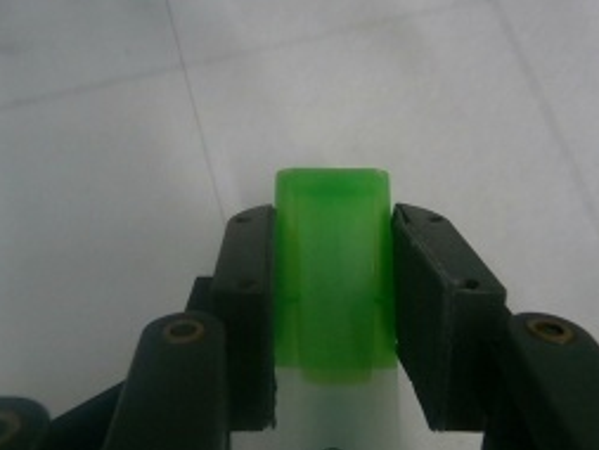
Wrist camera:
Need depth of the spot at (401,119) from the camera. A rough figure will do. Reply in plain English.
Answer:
The distance between the camera and the spot at (401,119) comes out to 14 cm.
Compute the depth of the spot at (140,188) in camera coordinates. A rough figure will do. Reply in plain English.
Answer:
Looking through the camera, the spot at (140,188) is about 13 cm away.
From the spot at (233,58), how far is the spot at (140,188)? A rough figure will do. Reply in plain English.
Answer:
The straight-line distance between the spot at (233,58) and the spot at (140,188) is 4 cm.
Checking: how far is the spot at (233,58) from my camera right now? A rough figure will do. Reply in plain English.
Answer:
Along the camera's viewing axis, the spot at (233,58) is 14 cm out.
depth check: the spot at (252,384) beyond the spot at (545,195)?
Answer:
no
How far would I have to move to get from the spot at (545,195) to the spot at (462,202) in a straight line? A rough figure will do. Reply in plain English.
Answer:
Measured in 3D, the distance from the spot at (545,195) to the spot at (462,202) is 2 cm.
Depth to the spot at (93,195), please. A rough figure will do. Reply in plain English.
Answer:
The spot at (93,195) has a depth from the camera of 13 cm.
